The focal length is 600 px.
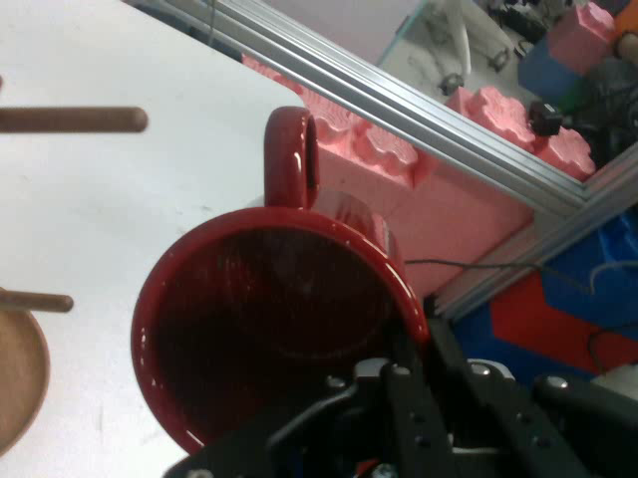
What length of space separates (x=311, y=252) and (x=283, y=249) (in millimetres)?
11

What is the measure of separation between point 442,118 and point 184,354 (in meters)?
0.866

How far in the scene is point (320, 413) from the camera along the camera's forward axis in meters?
0.128

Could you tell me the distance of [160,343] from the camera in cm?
18.8

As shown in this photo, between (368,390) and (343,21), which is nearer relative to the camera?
(368,390)

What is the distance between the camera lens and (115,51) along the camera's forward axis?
64.0 cm

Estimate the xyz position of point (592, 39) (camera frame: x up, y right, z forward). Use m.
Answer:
(0.779, 1.065, 2.374)

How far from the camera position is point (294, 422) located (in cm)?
12.2

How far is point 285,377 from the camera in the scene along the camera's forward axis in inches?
9.00

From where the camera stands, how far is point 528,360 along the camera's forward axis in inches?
50.77

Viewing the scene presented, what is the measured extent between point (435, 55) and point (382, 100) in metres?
1.453

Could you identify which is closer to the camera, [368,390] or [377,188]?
[368,390]

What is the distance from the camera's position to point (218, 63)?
2.317ft

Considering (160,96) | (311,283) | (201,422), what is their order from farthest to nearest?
(160,96) > (311,283) > (201,422)

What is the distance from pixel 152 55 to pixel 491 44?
219.9cm

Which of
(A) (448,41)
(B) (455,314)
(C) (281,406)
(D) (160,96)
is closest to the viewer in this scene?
(C) (281,406)

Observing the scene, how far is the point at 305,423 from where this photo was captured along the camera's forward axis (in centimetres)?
12.4

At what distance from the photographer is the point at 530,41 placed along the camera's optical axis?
2.844m

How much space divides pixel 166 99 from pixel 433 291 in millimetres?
927

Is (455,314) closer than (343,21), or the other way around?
(343,21)

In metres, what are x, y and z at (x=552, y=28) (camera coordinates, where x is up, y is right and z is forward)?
(0.893, 0.988, 2.578)

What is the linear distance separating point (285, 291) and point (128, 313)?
29.3cm

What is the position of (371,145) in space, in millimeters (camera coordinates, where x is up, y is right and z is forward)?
(174, 97, 1125)
